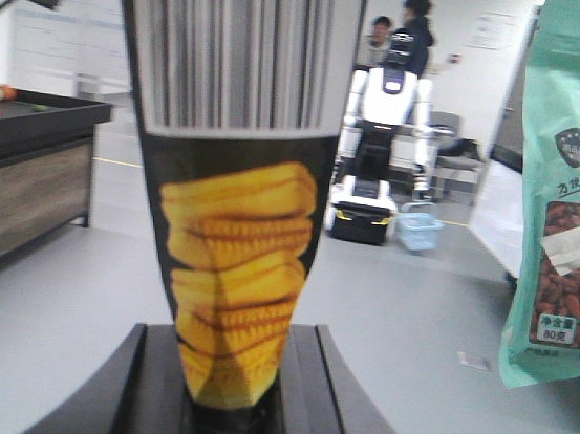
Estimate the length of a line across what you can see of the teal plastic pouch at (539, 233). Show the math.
Actual size ≈ 19.1 cm
Opposite edges: (539, 20), (539, 382)
Size in the image = 382 - 20 = 362 px
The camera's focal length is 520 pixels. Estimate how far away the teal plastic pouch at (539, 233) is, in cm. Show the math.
Distance from the camera = focal length · actual size / size in the image = 520 · 19.1 / 362 = 27.4 cm
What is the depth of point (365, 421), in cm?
8.3
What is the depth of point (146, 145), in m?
0.07
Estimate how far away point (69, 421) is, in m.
0.08
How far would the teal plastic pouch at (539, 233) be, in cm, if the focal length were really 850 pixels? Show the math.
Distance from the camera = focal length · actual size / size in the image = 850 · 19.1 / 362 = 44.8 cm
